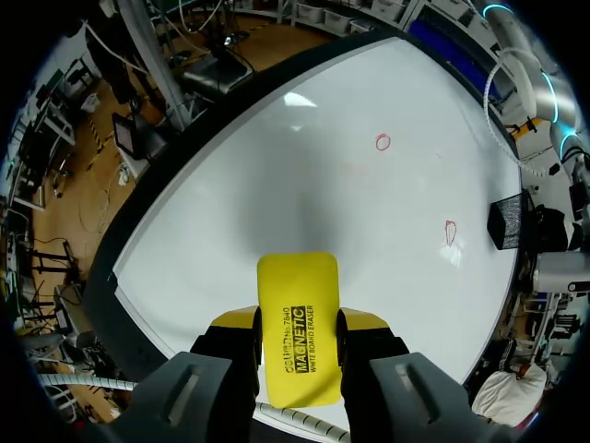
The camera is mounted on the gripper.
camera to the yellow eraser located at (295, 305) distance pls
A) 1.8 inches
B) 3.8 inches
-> B
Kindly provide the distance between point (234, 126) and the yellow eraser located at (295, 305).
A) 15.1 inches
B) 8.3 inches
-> B
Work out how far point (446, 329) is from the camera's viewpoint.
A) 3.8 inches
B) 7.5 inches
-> B
